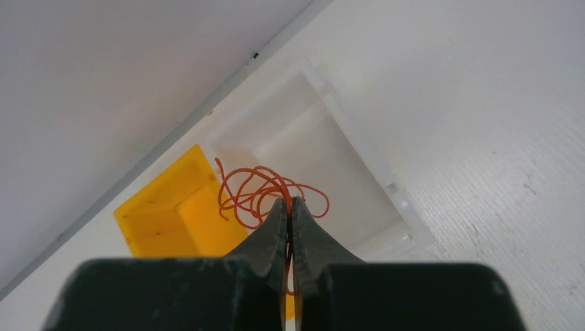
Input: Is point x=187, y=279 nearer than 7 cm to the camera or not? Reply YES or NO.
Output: YES
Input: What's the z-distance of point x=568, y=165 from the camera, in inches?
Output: approximately 9.5 in
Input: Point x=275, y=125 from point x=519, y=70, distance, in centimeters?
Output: approximately 23.2 cm
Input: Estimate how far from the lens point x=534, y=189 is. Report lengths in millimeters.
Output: approximately 248 mm
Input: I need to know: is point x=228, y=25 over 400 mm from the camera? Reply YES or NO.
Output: NO
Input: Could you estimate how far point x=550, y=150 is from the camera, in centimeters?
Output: approximately 24.7 cm
